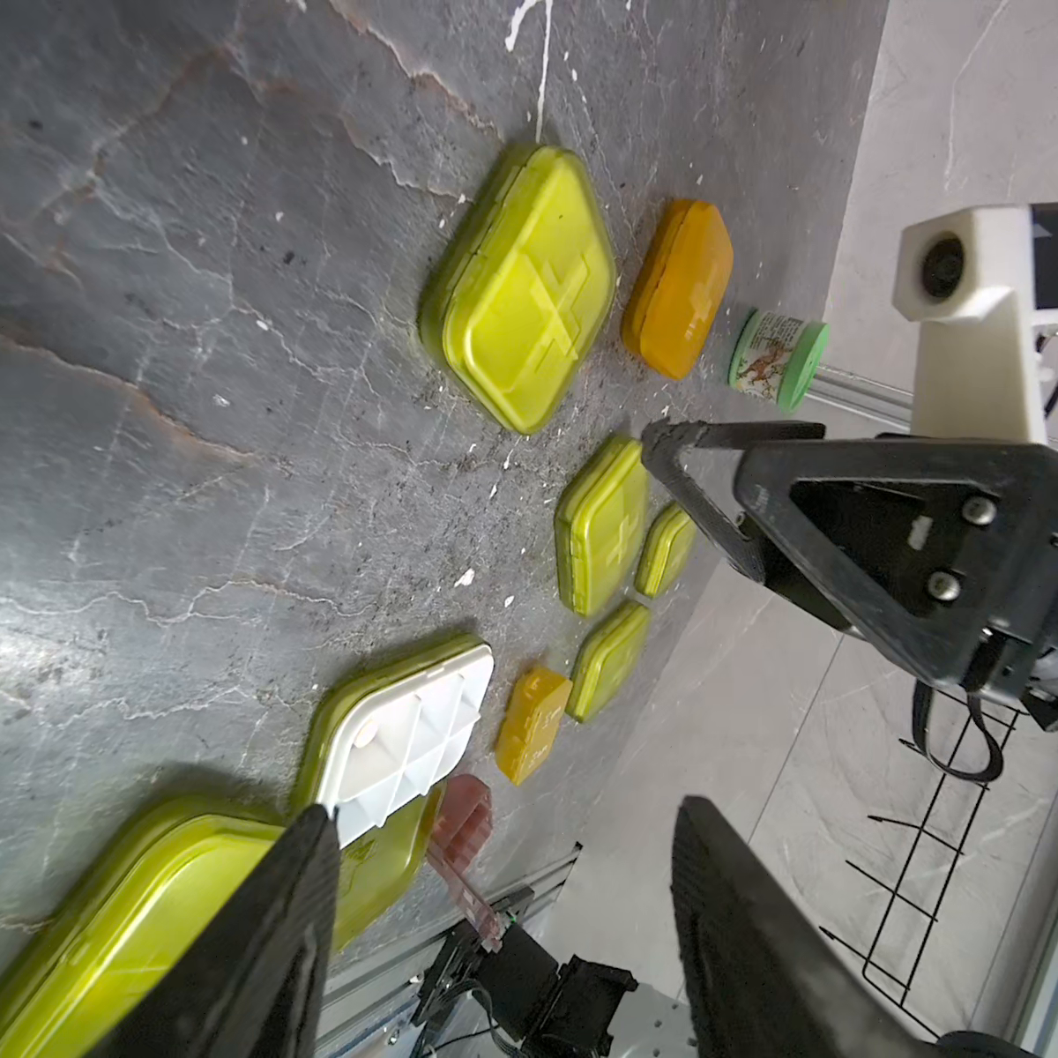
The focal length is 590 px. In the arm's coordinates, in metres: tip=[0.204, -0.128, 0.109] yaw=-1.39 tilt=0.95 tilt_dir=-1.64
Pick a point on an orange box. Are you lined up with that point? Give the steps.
Orange box: pixel (677, 288)
Where the gripper would land if lowered vertically: (178, 574)
Gap right in the image ≈ 0.230 m
Gap up in the image ≈ 0.003 m
Image right, in the arm's axes = (cos(yaw), sin(yaw)) = (cos(-1.39), sin(-1.39)) = (0.180, -0.984)
Image up, in the arm's axes = (-sin(yaw), cos(yaw)) = (0.984, 0.180)
Move = gap right * image right + gap up * image up = 0.230 * (0.180, -0.984) + 0.003 * (0.984, 0.180) = (0.044, -0.226) m
New position = tip + move = (0.204, -0.128) + (0.044, -0.226) = (0.248, -0.354) m
Length of the move = sqrt(0.044^2 + (-0.226)^2) = 0.230 m
Lined up (within 0.02 m)? 0.230 >= 0.02, so no
